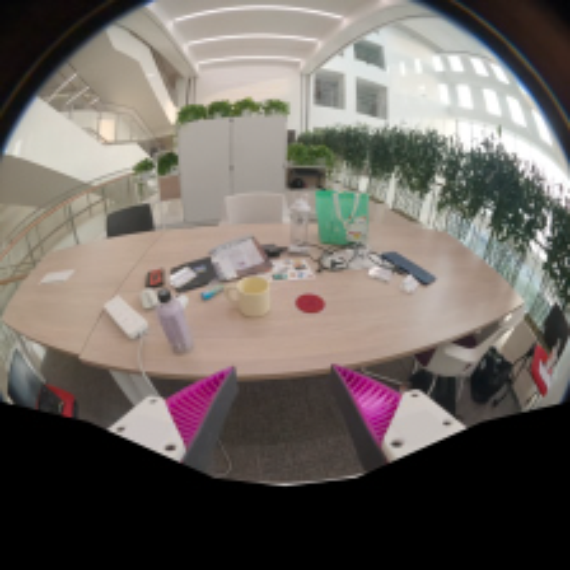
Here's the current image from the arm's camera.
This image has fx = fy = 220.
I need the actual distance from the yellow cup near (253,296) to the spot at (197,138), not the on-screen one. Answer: I'd say 120.0 in.
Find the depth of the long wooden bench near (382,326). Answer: The camera is 24.0 in from the long wooden bench near (382,326).
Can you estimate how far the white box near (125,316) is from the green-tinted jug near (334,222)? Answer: Around 38.3 in.
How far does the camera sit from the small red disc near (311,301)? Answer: It's about 27.8 in away.
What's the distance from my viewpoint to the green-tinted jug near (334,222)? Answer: 41.1 in, roughly.
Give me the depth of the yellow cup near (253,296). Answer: Somewhere near 23.5 in.
